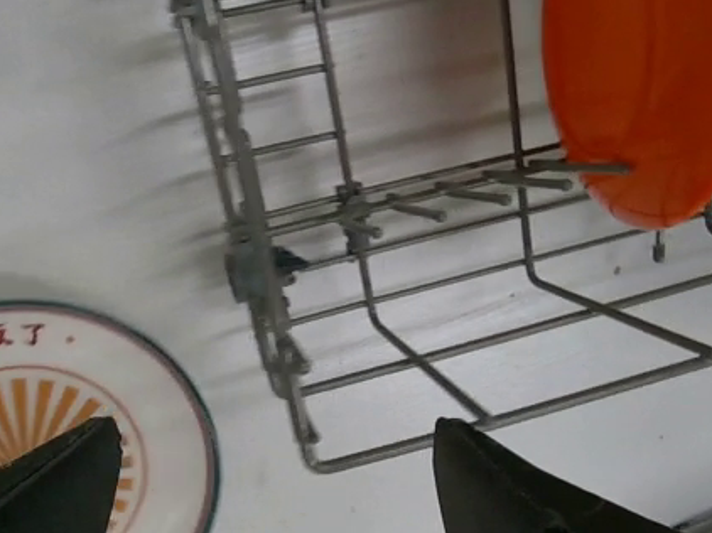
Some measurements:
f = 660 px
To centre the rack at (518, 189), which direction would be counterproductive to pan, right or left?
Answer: left
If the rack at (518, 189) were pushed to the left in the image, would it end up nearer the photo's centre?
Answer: yes
